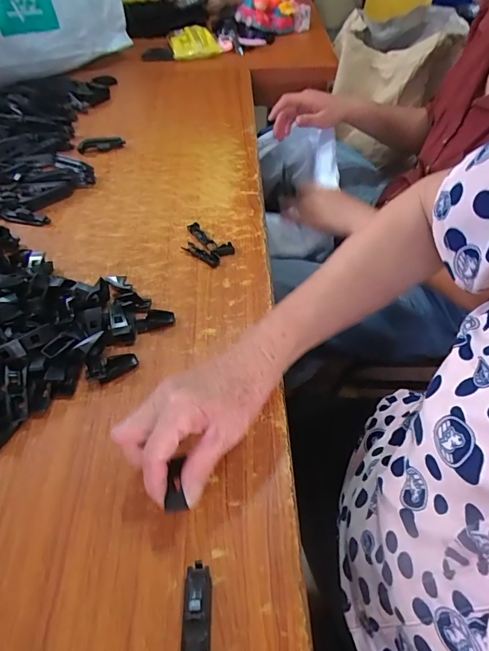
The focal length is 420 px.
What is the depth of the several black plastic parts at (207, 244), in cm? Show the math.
Endpoints: (186, 227), (234, 254)
Physical size ≈ 7.0 cm
Size in pixels = √((234 − 186)² + (254 − 227)²) = 55 px
Distance = focal length × physical size ÷ size in pixels = 420 × 7.0 ÷ 55 = 53.5 cm
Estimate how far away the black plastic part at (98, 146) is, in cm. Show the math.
Endpoints: (76, 147), (125, 143)
Physical size ≈ 7.9 cm
Size in pixels = √((125 − 76)² + (147 − 143)²) = 49 px
Distance = focal length × physical size ÷ size in pixels = 420 × 7.9 ÷ 49 = 67.7 cm
